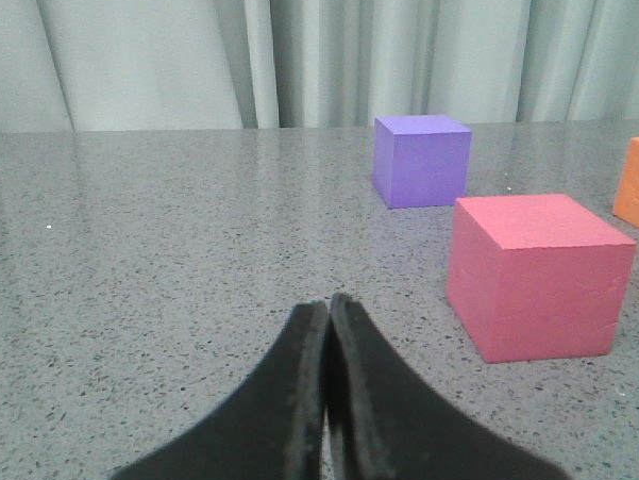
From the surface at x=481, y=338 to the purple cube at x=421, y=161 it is 18 centimeters.
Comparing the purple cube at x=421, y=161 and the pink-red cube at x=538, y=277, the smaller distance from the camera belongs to the pink-red cube.
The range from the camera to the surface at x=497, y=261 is 22 centimeters.
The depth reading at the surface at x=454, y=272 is 28 centimeters.
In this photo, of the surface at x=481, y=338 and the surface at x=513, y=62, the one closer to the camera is the surface at x=481, y=338.
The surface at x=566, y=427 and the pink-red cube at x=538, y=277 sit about 6 centimeters from each other.
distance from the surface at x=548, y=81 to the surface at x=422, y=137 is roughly 37 centimeters
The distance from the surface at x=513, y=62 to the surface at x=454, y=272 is 46 centimeters.
